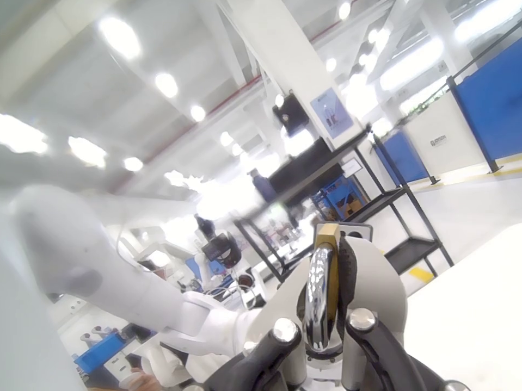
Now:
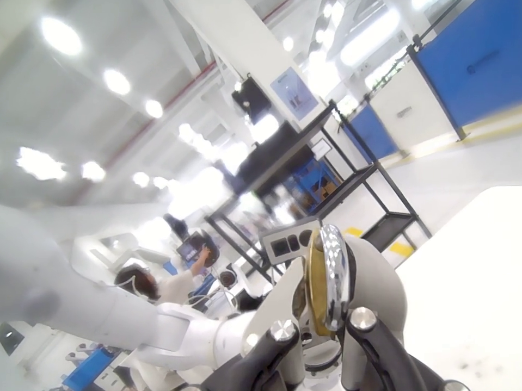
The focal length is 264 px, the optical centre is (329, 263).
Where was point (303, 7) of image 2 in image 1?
[349, 32]
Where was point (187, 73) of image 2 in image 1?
[233, 83]
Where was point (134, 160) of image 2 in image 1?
[172, 159]
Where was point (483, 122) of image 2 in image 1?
[517, 157]
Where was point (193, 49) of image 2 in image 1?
[241, 62]
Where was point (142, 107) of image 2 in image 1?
[187, 111]
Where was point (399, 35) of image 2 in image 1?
[440, 64]
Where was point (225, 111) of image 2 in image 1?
[264, 122]
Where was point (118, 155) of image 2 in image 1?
[159, 153]
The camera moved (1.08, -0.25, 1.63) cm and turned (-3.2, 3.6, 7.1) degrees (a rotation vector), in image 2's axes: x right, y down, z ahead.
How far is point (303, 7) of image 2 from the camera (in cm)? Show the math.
Same point in image 1: (349, 32)
Lens distortion: too large to triangulate
Depth by eye ≈ 376.3 cm
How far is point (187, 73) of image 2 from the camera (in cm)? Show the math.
Same point in image 1: (233, 83)
Lens distortion: too large to triangulate
Depth by eye ≈ 368.3 cm
